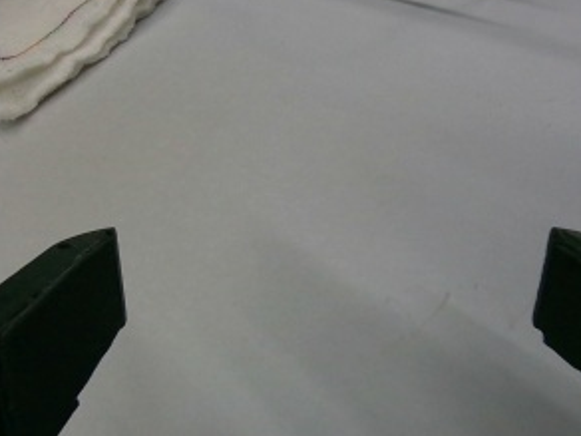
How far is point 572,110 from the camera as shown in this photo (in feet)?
0.529

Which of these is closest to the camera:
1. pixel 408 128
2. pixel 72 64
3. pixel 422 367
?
pixel 422 367

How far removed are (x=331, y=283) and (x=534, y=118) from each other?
101 mm

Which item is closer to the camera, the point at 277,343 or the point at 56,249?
the point at 56,249

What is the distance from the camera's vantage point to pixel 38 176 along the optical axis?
20.2cm

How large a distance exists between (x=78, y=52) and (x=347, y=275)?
0.205 metres

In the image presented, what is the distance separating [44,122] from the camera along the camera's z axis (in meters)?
0.226

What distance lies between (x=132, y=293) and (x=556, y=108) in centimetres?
17.2

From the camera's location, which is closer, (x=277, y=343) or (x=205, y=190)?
(x=277, y=343)

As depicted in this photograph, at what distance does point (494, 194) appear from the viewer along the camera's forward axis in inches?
5.80

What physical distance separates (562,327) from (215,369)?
9.3 centimetres

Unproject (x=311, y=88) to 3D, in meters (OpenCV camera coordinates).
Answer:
(0.010, -0.059, 0.198)

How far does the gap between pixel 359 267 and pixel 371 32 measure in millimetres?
131

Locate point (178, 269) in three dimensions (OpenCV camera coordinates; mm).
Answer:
(-40, 19, 156)

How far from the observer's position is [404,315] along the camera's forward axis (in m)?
0.130

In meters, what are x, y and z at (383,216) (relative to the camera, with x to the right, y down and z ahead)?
(0.032, -0.001, 0.151)

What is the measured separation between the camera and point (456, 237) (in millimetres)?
141

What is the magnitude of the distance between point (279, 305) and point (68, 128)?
0.505 ft

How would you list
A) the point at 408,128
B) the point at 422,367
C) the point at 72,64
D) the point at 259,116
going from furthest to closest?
the point at 72,64 > the point at 259,116 > the point at 408,128 > the point at 422,367

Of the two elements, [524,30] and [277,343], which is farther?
[524,30]

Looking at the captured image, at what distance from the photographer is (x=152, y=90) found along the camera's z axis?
0.223 metres

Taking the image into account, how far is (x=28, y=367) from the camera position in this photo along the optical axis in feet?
0.203

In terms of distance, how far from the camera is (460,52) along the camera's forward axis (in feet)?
0.631
